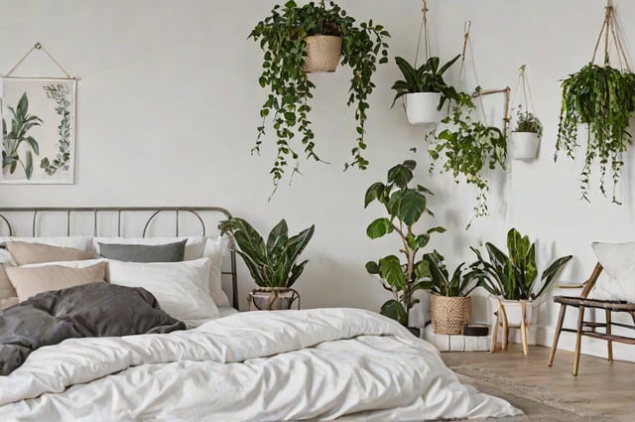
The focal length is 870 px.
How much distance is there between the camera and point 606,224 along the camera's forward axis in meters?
5.49

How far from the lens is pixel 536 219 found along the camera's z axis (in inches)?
237

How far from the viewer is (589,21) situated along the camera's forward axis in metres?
5.61

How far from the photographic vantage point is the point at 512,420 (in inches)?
144

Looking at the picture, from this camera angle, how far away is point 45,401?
3.11 m

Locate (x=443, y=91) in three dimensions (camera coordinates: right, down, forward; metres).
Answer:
(0.92, -0.88, 6.44)

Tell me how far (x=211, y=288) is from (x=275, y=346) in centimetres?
198

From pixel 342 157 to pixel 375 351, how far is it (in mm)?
3039

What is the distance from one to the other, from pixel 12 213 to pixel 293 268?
6.29ft

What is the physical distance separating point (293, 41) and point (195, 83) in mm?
803

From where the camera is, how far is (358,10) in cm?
666

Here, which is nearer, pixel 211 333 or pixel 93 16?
pixel 211 333

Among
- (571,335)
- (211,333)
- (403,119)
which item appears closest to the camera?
(211,333)

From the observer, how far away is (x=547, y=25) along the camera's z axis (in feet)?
19.5

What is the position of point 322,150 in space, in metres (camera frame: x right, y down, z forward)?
(0.04, -0.45, 6.55)

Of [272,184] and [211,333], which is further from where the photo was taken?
[272,184]

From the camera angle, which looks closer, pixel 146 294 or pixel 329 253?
pixel 146 294

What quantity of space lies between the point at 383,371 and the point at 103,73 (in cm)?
341

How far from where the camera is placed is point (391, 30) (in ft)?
22.1

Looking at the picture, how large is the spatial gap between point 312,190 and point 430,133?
1.01 m

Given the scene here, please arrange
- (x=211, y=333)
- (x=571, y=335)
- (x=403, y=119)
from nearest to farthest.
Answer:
(x=211, y=333)
(x=571, y=335)
(x=403, y=119)

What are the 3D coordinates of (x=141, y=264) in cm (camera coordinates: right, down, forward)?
(-102, 31, 507)

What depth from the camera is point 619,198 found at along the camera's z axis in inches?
212
